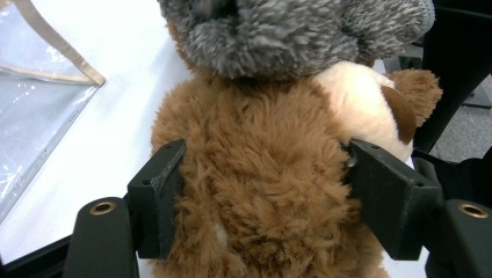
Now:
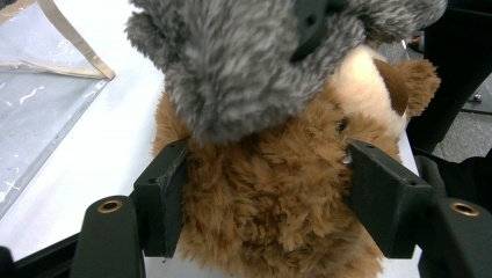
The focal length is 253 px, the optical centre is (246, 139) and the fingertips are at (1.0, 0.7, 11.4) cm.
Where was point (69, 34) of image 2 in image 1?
[54, 41]
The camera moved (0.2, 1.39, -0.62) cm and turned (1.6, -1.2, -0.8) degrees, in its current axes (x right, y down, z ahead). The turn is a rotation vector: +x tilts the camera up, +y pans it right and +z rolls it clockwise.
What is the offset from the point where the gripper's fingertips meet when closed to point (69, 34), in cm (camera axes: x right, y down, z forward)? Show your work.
In image 1: (54, 41)
Lens distortion: small
Corrected for the turn = (54, 41) rotated by (-1.6, 1.2, 0.8) degrees = (65, 48)
Disparity in y = 48 − 34 = 14 px
Pixels from centre = 48 − 139 = -91 px
Depth = (focal length × move down − pixels from centre × move ahead) ÷ disparity = (253 × 1.39 − (-91) × (-0.62)) ÷ 14 = (351.67 − 56.42) ÷ 14 = 295.25 ÷ 14 = 21.1 cm
Right of the camera ≈ -15.0 cm
Down from the camera ≈ -8.9 cm
Offset = (right, down, depth) − fingertips = (-15.0, -8.9, 21.1) − (1.0, 0.7, 11.4) = (-16.0, -9.6, 9.7) cm
Between the fingers? no
